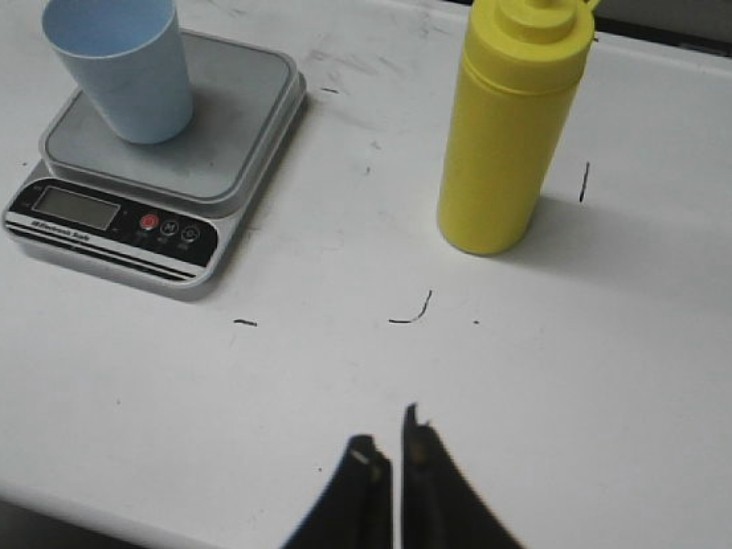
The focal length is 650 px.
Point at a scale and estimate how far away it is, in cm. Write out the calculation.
Pixel: (146, 217)
Opposite edges: (62, 107), (250, 201)
Size in pixels = sqrt((250 - 62)^2 + (201 - 107)^2) = 210 px
Actual size ≈ 14.8 cm
Depth = focal length * actual size / size in pixels = 650 * 14.8 / 210 = 45.8 cm
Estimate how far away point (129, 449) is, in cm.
37.6
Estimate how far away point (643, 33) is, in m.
0.559
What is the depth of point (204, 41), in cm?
48.6
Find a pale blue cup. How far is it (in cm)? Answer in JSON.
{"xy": [143, 52], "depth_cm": 36.4}
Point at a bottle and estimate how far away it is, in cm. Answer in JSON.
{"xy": [526, 46], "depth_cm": 30.3}
